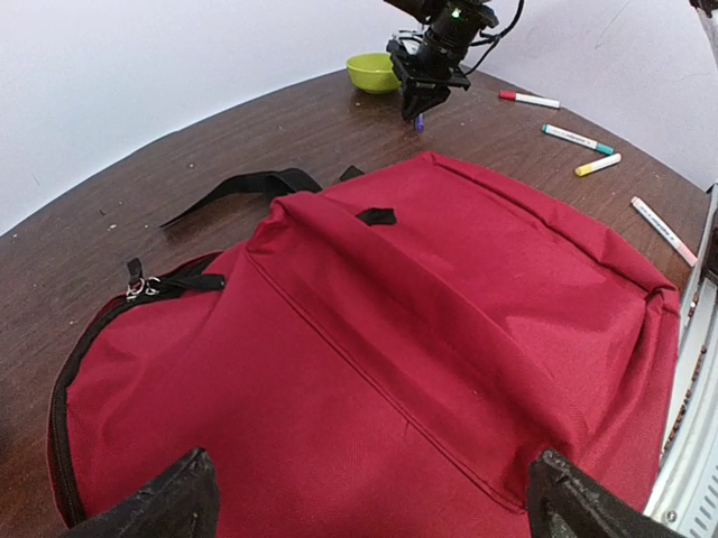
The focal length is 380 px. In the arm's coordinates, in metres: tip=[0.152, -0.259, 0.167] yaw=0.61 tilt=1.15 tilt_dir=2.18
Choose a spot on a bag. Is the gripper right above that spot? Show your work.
Bag: at (373, 370)
Where the gripper would land: (368, 509)
Offset right in the picture: about 0.002 m
Offset up in the picture: about 0.071 m
Picture right, in the arm's axes = (cos(yaw), sin(yaw)) = (cos(0.61), sin(0.61)) = (0.820, 0.573)
Picture up, in the arm's axes = (-sin(yaw), cos(yaw)) = (-0.573, 0.820)
Move = offset right * picture right + offset up * picture up = 0.002 * (0.820, 0.573) + 0.071 * (-0.573, 0.820) = (-0.039, 0.059) m
New position = tip + move = (0.152, -0.259) + (-0.039, 0.059) = (0.113, -0.200) m
Length of the move = sqrt((-0.039)^2 + 0.059^2) = 0.071 m
Lined up (within 0.02 m)? 0.071 >= 0.02, so no
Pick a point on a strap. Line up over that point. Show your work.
Strap: at (287, 182)
Where the gripper would land: (368, 509)
Offset right in the picture: about -0.082 m
Offset up in the picture: about 0.284 m
Picture right, in the arm's axes = (cos(yaw), sin(yaw)) = (cos(0.61), sin(0.61)) = (0.820, 0.573)
Picture up, in the arm's axes = (-sin(yaw), cos(yaw)) = (-0.573, 0.820)
Move = offset right * picture right + offset up * picture up = -0.082 * (0.820, 0.573) + 0.284 * (-0.573, 0.820) = (-0.230, 0.186) m
New position = tip + move = (0.152, -0.259) + (-0.230, 0.186) = (-0.078, -0.073) m
Length of the move = sqrt((-0.230)^2 + 0.186^2) = 0.296 m
Lined up already (within 0.02 m)? 0.296 >= 0.02, so no
